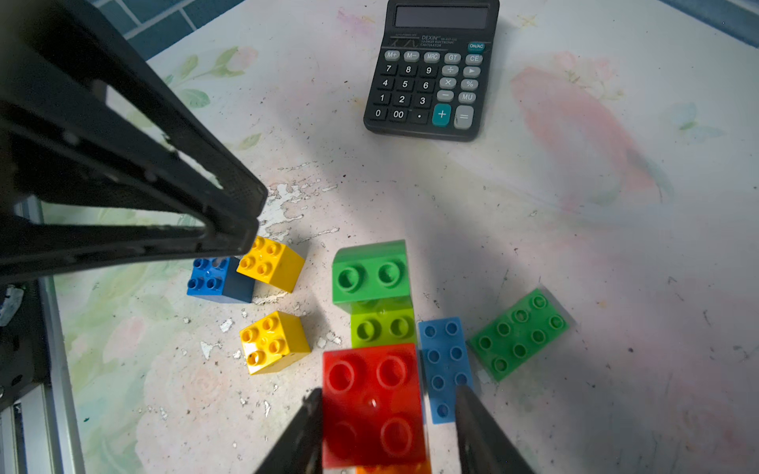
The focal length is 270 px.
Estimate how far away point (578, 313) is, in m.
0.21
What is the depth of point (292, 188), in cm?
28.6
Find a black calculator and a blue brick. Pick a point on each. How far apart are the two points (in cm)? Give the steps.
Black calculator: at (425, 101), depth ~ 27.7 cm
Blue brick: at (441, 333), depth ~ 19.7 cm
Offset across the image ~ 20.0 cm
Depth offset = 27.7 - 19.7 = 8.0 cm
Straight-line distance = sqrt(offset across the image**2 + depth offset**2) = sqrt(20.0**2 + 8.0**2) = 21.5 cm
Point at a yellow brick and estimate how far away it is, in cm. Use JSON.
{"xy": [275, 344], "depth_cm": 19.4}
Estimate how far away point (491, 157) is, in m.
0.27
